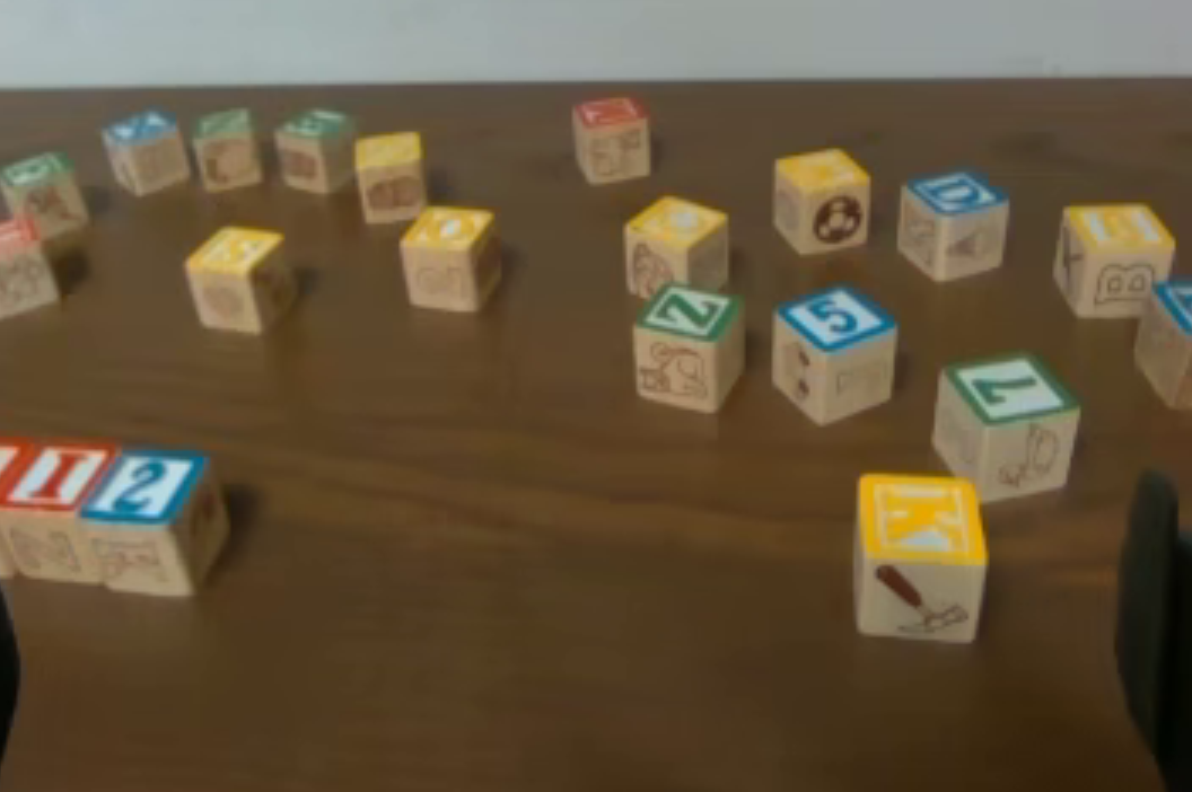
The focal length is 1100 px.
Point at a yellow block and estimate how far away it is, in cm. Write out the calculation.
Pixel: (919, 522)
Endpoints: (861, 519), (980, 519)
Size in pixels = 980 - 861 = 119 px
Real size ≈ 3.0 cm
Distance = focal length · real size / size in pixels = 1100 · 3.0 / 119 = 27.7 cm
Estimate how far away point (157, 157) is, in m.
0.555
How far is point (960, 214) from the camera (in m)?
0.418
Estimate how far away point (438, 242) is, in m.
0.432
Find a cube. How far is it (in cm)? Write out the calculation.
Pixel: (838, 333)
Endpoints: (834, 289), (834, 421)
Size in pixels = 421 - 289 = 132 px
Real size ≈ 4.4 cm
Distance = focal length · real size / size in pixels = 1100 · 4.4 / 132 = 36.7 cm
